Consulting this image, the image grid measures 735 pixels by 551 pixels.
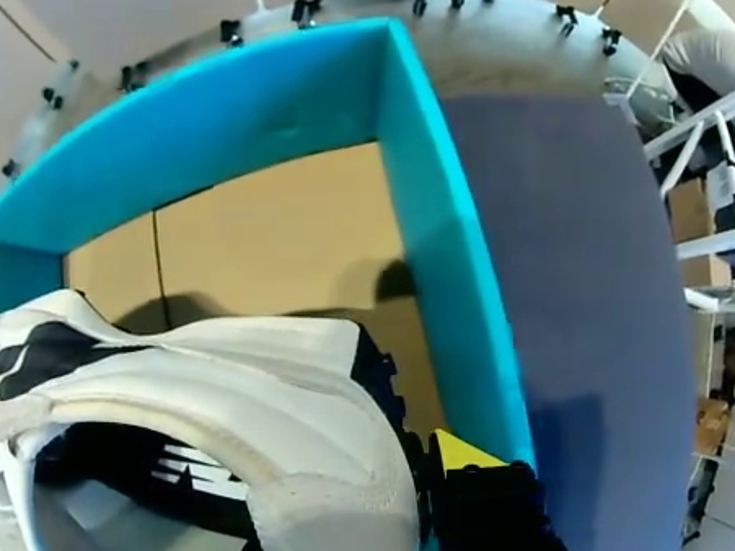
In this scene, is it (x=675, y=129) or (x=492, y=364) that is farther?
(x=675, y=129)

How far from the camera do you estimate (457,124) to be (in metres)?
0.291

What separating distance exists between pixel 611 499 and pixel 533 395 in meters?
0.179

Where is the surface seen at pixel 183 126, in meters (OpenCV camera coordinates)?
(-0.120, -0.097, 0.184)

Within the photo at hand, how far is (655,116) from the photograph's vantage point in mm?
1198

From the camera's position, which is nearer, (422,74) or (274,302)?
(422,74)

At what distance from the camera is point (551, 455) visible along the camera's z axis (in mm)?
249

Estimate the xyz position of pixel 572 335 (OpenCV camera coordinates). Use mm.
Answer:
(183, 51, 265)

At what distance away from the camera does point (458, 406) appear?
205mm

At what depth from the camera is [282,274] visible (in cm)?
26.6

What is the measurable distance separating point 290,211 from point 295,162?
1.74 inches

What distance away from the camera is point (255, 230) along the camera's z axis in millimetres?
270

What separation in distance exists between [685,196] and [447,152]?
0.990 m

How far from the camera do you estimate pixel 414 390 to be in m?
0.254

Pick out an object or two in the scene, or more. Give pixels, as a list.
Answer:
- white shoe (222, 379)

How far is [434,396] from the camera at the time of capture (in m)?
0.253

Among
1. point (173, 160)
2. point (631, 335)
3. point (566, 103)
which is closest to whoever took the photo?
point (173, 160)

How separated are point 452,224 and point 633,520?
16.60 inches
